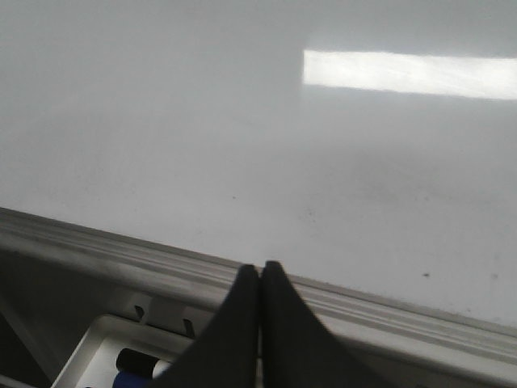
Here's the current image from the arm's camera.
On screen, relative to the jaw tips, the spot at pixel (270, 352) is lower.
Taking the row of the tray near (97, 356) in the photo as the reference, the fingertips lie above it.
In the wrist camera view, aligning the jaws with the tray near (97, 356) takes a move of 12.2cm left and 15.3cm down.
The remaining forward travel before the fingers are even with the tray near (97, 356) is 13.8cm.
